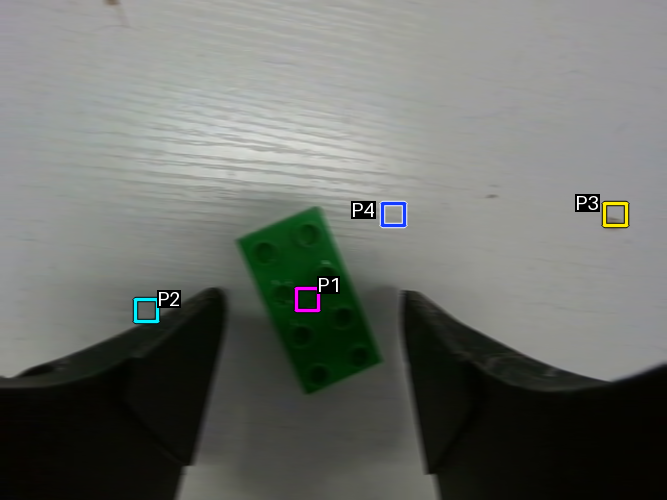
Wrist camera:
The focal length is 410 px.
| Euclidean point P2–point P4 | 99 mm |
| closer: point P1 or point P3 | point P1 |
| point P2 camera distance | 149 mm |
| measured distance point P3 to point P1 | 133 mm |
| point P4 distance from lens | 157 mm |
